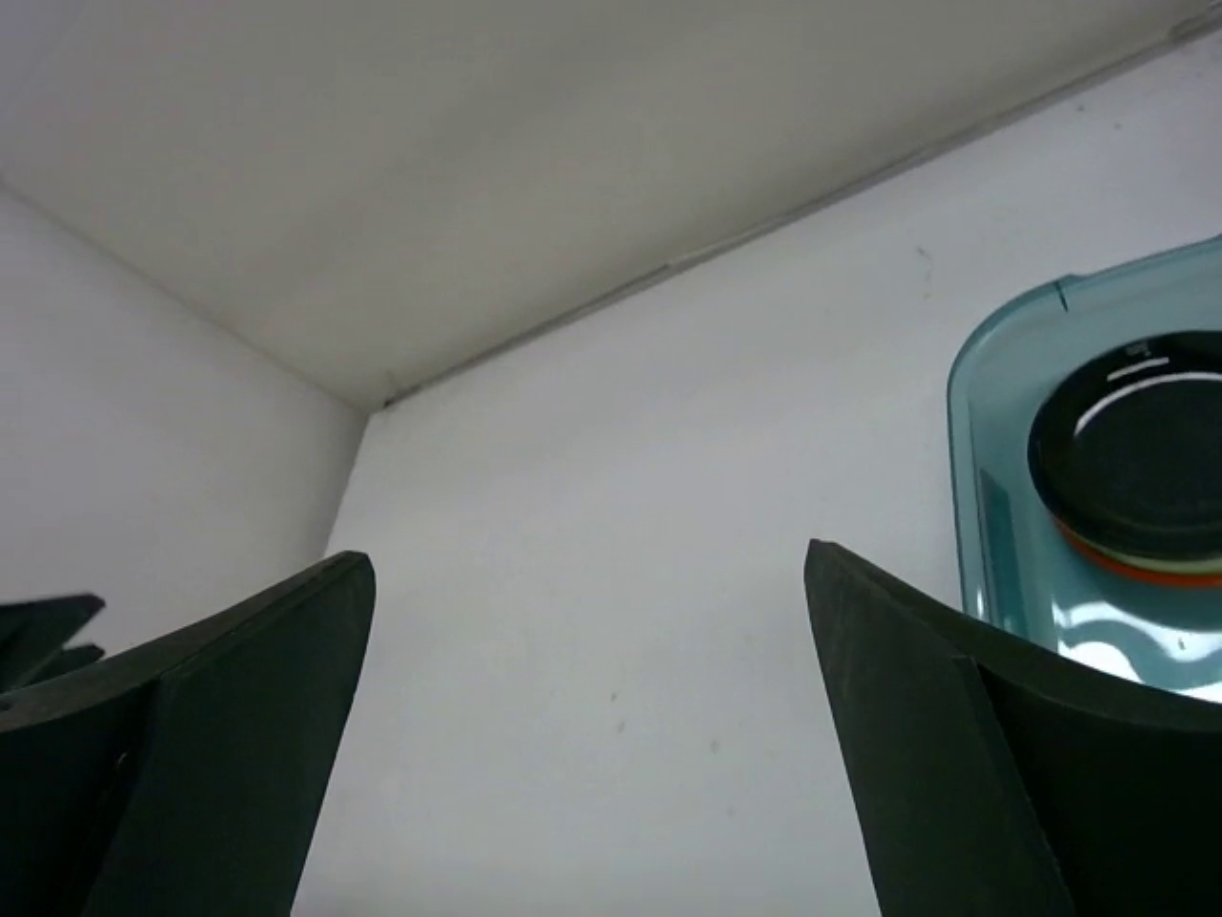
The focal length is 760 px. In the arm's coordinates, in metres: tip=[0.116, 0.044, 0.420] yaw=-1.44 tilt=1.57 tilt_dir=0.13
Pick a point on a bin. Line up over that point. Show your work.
Bin: at (984, 383)
Where the gripper would land: (1041, 892)
Error right in the picture ≈ 0.077 m, ignoring height (the point only appears left of the landing spot because of the viewpoint)
Error up in the picture ≈ 0.275 m
Picture right, in the arm's axes = (cos(yaw), sin(yaw)) = (cos(-1.44), sin(-1.44)) = (0.130, -0.991)
Picture up, in the arm's axes = (-sin(yaw), cos(yaw)) = (0.991, 0.130)
Move = error right × picture right + error up × picture up = 0.077 × (0.130, -0.991) + 0.275 × (0.991, 0.130) = (0.283, -0.041) m
Goal = tip + move = (0.116, 0.044) + (0.283, -0.041) = (0.399, 0.003) m
Length of the move = √(0.283² + (-0.041)²) = 0.286 m
Already lined up (within 0.02 m)? 0.286 ≥ 0.02, so no
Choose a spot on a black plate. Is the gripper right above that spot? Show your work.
Black plate: at (1148, 451)
Where the gripper would land: (1041, 892)
Error right in the picture ≈ 0.140 m
Error up in the picture ≈ 0.199 m
Picture right, in the arm's axes = (cos(yaw), sin(yaw)) = (cos(-1.44), sin(-1.44)) = (0.130, -0.991)
Picture up, in the arm's axes = (-sin(yaw), cos(yaw)) = (0.991, 0.130)
Move = error right × picture right + error up × picture up = 0.140 × (0.130, -0.991) + 0.199 × (0.991, 0.130) = (0.215, -0.113) m
Goal = tip + move = (0.116, 0.044) + (0.215, -0.113) = (0.331, -0.069) m
Length of the move = √(0.215² + (-0.113)²) = 0.243 m
Lined up (within 0.02 m)? 0.243 ≥ 0.02, so no
